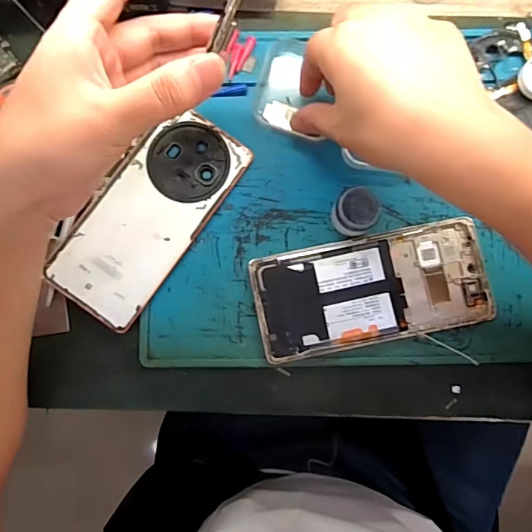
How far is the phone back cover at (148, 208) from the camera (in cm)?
32.0
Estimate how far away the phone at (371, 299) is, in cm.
31.5
